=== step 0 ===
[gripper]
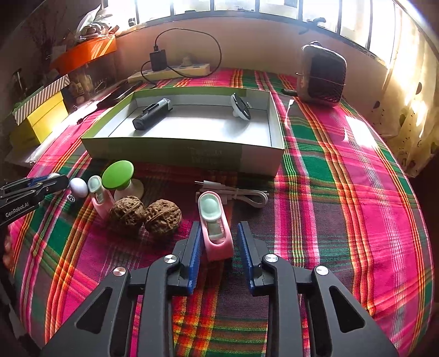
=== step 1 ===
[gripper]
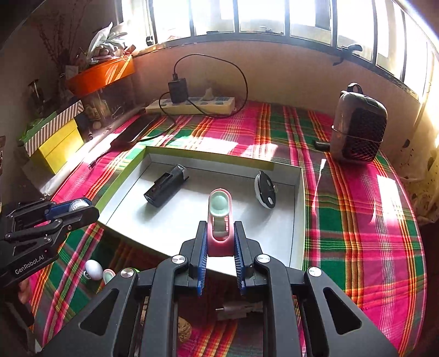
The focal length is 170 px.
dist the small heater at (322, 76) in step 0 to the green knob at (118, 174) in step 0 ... 0.375 m.
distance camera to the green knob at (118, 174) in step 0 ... 0.128 m.
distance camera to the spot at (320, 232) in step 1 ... 0.173 m.
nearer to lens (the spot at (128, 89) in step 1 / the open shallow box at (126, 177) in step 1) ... The open shallow box at (126, 177) in step 1.
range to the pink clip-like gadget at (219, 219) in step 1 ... 0.112 m.
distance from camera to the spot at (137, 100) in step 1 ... 0.547 m.
